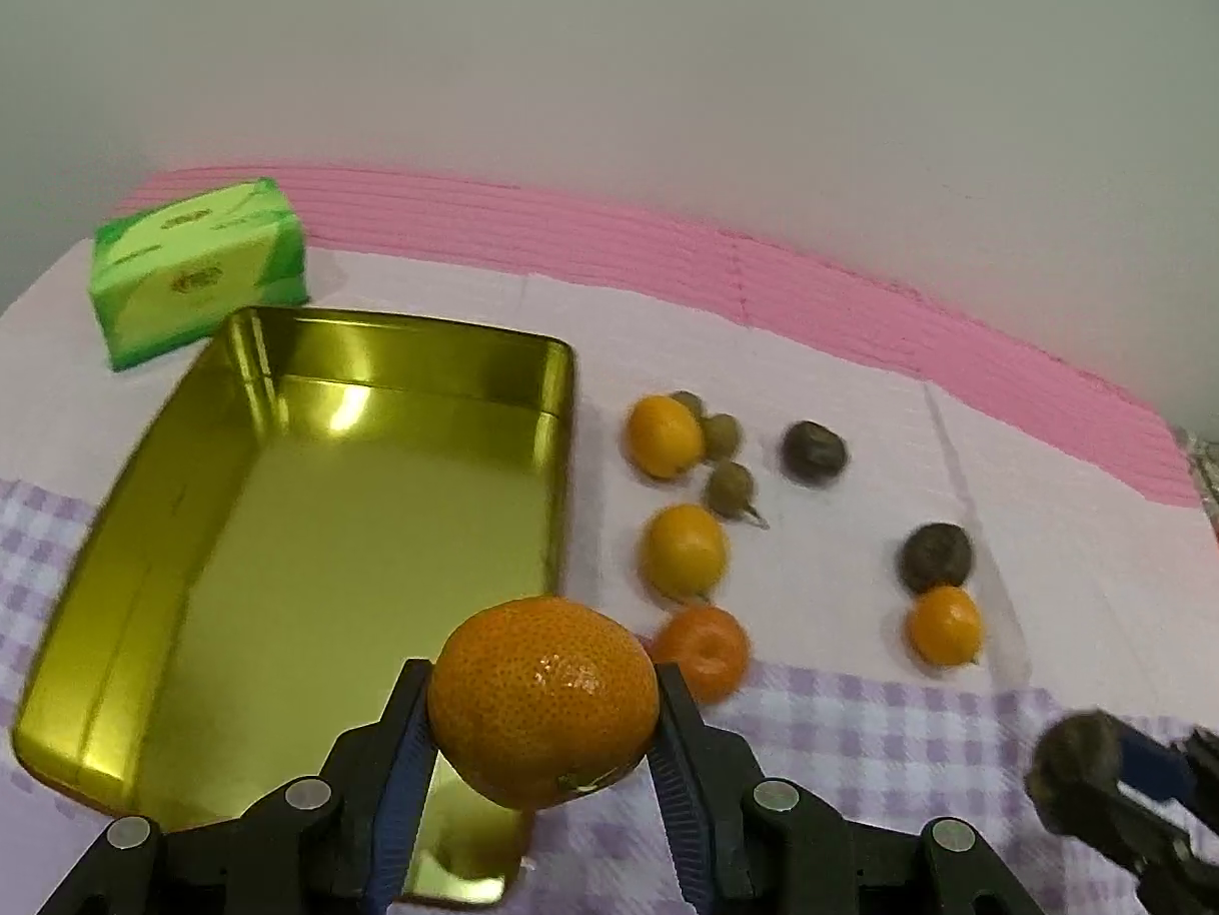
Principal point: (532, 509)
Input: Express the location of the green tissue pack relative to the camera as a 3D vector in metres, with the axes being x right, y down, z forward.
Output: (-0.191, -0.129, 0.286)
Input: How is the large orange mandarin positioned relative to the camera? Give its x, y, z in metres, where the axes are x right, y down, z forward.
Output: (0.000, 0.031, 0.092)
